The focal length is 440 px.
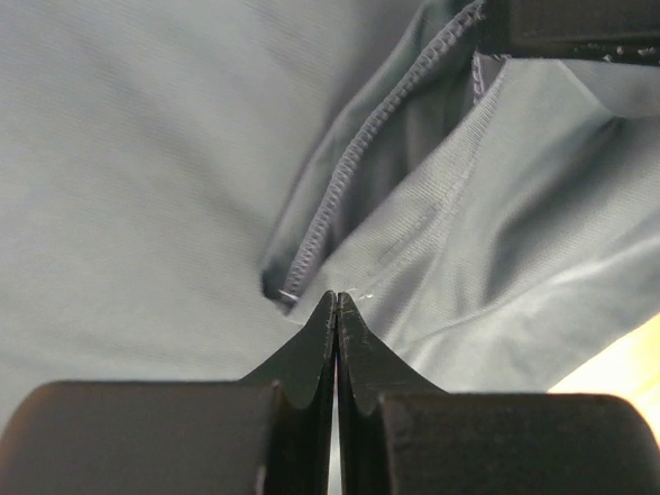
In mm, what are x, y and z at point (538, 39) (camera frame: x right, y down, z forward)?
(48, -48, 99)

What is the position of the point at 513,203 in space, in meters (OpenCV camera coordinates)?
(0.080, -0.019, 0.189)

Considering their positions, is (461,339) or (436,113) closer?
(436,113)

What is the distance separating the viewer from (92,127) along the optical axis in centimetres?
15.4

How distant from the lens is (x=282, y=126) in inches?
6.45

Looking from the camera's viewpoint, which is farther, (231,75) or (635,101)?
(635,101)

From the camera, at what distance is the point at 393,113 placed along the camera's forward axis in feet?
0.543

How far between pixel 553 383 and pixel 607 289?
57mm

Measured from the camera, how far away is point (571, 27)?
0.093 metres

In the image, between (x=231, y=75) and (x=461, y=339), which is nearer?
(x=231, y=75)

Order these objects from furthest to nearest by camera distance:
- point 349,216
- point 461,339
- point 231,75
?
1. point 461,339
2. point 349,216
3. point 231,75

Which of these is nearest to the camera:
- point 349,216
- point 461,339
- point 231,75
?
point 231,75

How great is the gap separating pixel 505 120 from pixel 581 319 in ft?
0.370

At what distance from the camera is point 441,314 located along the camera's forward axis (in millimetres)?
200

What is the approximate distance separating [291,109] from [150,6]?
0.185ft

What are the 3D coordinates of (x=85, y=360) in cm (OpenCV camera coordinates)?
(-10.2, 4.7, 18.3)

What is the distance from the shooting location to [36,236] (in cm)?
16.3

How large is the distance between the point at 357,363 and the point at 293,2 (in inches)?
4.97

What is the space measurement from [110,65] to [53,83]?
0.020 meters

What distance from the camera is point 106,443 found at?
0.030m

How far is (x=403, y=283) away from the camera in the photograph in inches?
7.38

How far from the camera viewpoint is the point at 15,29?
0.141 m
